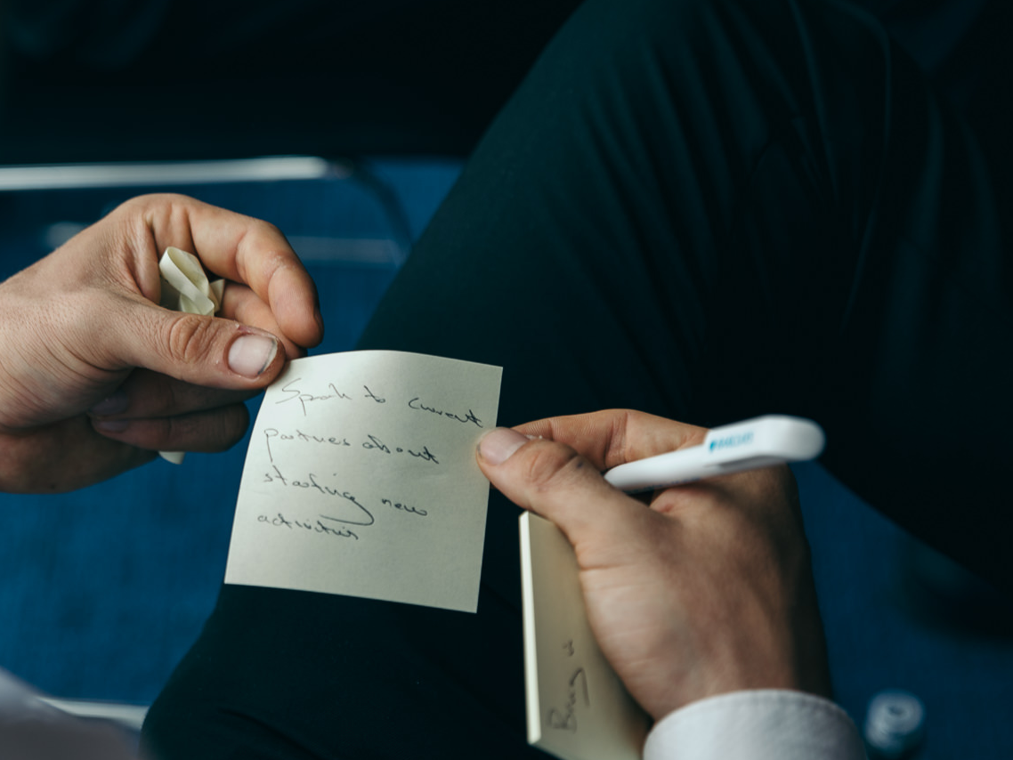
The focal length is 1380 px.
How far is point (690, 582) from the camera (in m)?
0.434
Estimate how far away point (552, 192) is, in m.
0.561
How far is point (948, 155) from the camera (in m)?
0.559
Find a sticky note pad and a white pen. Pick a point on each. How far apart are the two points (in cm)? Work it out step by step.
Sticky note pad: pixel (575, 672), depth ≈ 43.5 cm
White pen: pixel (724, 453), depth ≈ 41.6 cm
Difference in the image plane ≈ 8.1 cm
Depth difference = 43.5 - 41.6 = 1.9 cm
Straight-line distance = √(difference in the image plane² + depth difference²) = √(8.1² + 1.9²) = 8.3 cm
